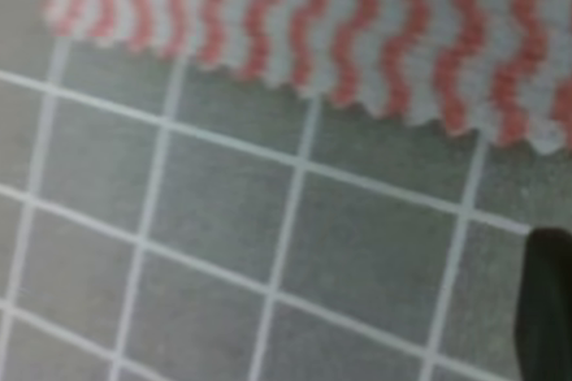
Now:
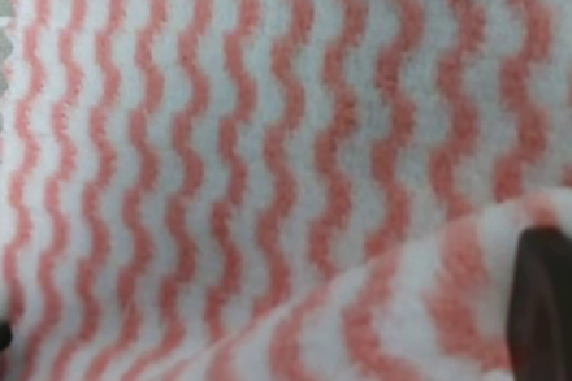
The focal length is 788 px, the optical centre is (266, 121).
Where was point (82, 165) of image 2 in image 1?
out of view
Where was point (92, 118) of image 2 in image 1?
out of view
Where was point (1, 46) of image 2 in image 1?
out of view
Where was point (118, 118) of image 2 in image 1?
out of view
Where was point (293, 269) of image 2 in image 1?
out of view
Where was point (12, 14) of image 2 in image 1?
out of view
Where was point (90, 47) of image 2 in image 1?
out of view
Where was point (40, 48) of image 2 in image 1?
out of view
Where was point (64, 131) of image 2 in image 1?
out of view
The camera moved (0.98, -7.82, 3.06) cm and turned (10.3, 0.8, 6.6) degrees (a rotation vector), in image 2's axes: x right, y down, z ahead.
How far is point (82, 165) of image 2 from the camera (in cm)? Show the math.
Match in image 1: out of view, so can't triangulate
Estimated depth ≈ 22.7 cm
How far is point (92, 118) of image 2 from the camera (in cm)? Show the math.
Match in image 1: out of view, so can't triangulate
Estimated depth ≈ 22.7 cm
